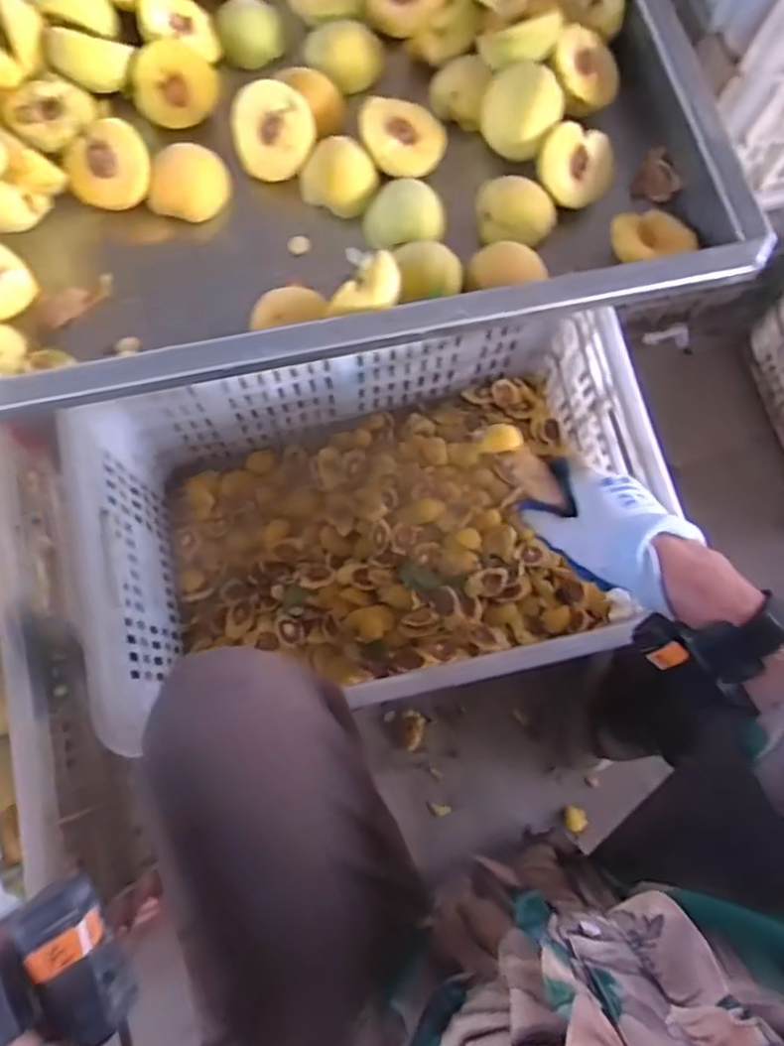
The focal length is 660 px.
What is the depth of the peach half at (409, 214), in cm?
49.3
